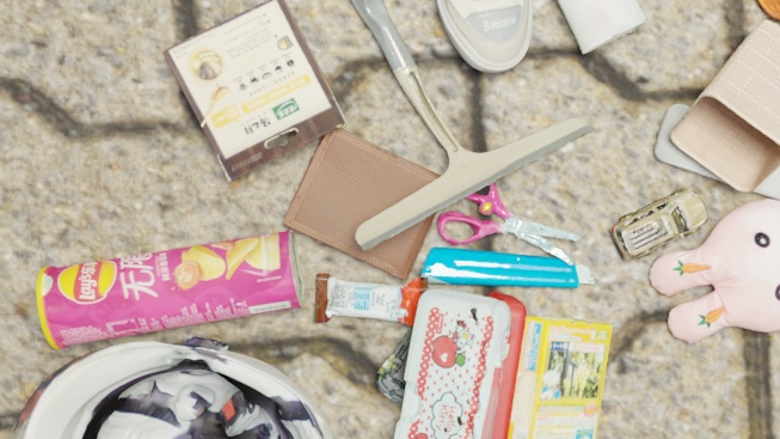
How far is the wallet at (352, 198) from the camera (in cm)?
97.2
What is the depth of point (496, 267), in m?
0.983
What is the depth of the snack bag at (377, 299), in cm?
96.9
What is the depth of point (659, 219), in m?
0.980
